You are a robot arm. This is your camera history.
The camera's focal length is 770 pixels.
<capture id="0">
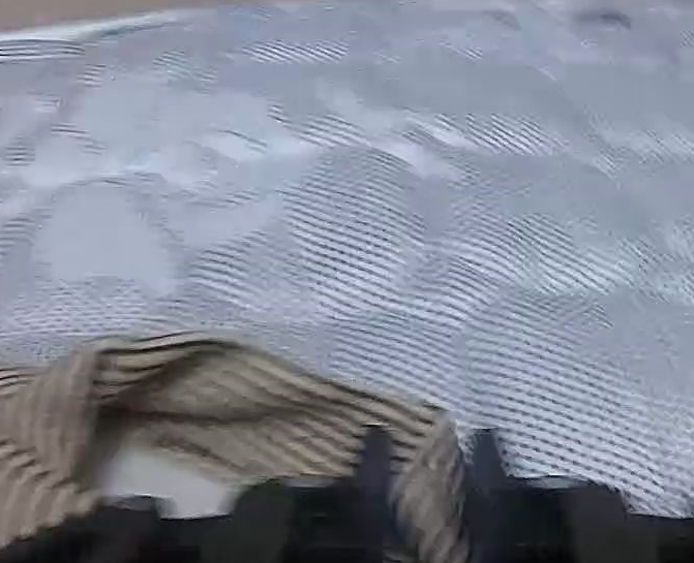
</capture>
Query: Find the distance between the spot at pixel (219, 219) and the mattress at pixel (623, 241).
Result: 0.122 metres
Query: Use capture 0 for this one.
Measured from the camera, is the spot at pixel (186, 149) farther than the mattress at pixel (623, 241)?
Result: yes
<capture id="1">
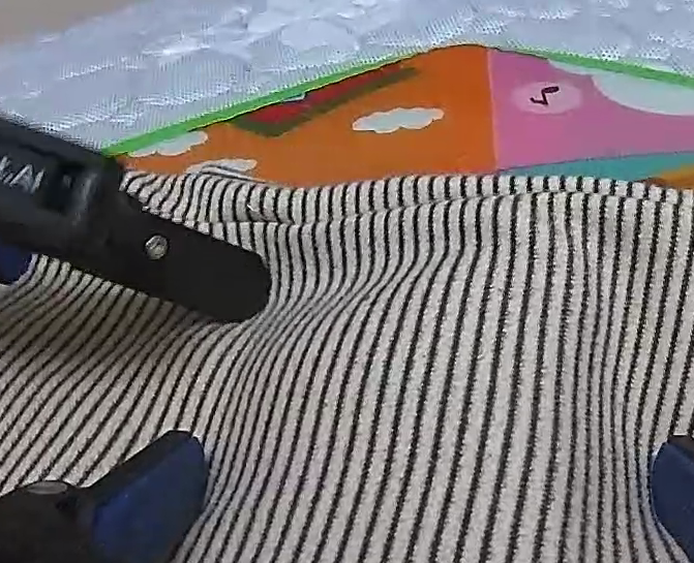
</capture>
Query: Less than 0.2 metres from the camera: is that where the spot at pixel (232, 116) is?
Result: no
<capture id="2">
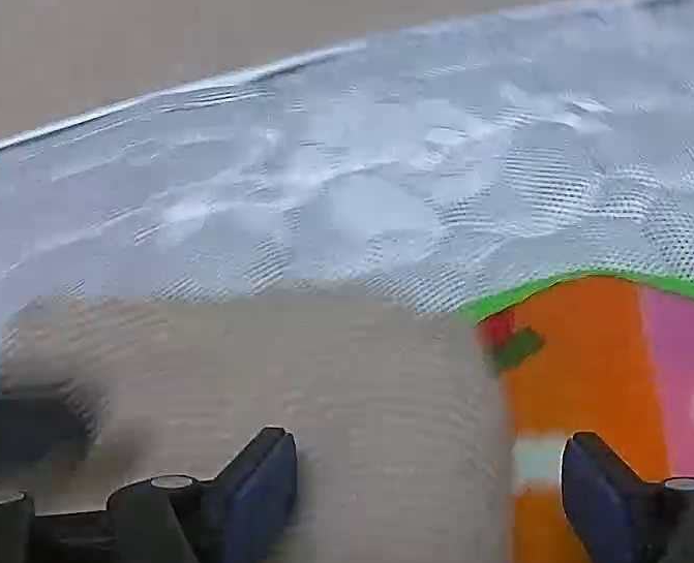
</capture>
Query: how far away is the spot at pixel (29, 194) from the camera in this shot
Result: 0.412 metres
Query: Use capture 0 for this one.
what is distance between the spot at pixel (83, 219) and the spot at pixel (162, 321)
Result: 0.055 metres
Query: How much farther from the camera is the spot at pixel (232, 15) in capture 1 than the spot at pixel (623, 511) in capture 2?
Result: 0.412 metres
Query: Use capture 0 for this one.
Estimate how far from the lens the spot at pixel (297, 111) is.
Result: 0.272 metres
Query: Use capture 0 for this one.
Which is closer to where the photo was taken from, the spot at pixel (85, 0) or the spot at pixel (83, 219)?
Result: the spot at pixel (83, 219)
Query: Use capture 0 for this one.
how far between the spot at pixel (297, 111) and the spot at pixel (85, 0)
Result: 0.548 metres
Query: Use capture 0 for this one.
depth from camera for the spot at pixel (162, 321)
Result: 0.202 metres
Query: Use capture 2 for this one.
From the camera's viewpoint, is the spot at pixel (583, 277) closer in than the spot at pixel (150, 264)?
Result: yes
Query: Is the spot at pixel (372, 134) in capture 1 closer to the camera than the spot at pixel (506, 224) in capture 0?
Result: no
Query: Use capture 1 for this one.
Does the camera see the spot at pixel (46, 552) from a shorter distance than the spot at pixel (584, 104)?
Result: yes
